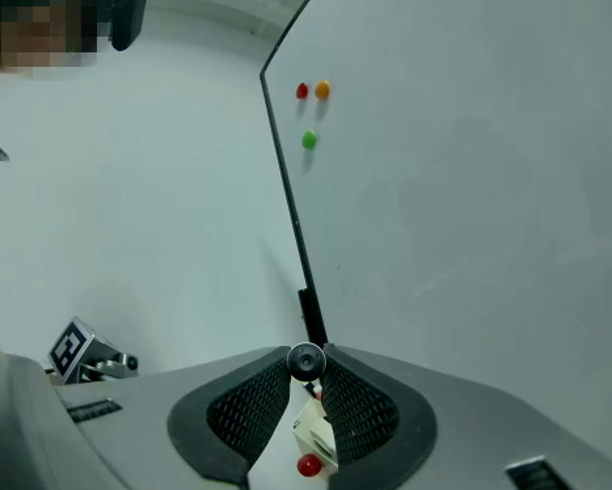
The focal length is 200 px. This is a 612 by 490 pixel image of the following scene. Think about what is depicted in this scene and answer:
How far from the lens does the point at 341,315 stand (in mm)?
274

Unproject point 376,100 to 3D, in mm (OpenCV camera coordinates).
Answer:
(83, -171, 196)

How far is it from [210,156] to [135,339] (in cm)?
76.1

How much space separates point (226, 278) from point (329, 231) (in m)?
0.534

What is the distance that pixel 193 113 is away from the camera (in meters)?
0.796

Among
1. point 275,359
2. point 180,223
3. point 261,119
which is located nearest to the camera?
point 275,359

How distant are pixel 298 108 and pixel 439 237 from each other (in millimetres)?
321

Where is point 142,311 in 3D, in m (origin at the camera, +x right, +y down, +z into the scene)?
(-0.513, 0.207, 0.501)

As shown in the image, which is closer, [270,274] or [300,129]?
[300,129]

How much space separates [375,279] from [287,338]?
0.624m

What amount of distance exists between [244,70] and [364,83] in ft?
4.761

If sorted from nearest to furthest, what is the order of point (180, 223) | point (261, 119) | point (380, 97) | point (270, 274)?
1. point (380, 97)
2. point (180, 223)
3. point (270, 274)
4. point (261, 119)

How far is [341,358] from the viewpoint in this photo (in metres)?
0.084

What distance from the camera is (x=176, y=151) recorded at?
0.705 m

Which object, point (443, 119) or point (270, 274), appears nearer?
point (443, 119)

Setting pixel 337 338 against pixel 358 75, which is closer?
pixel 358 75

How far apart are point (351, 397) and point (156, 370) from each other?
2.301ft

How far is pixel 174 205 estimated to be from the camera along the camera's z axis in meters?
0.652

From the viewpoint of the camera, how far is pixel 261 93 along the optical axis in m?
1.097

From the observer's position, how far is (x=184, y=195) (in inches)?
26.78

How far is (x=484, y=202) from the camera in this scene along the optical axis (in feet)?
0.418

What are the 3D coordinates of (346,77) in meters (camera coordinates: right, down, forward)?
(0.056, -0.233, 0.225)

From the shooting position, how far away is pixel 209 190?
741 mm
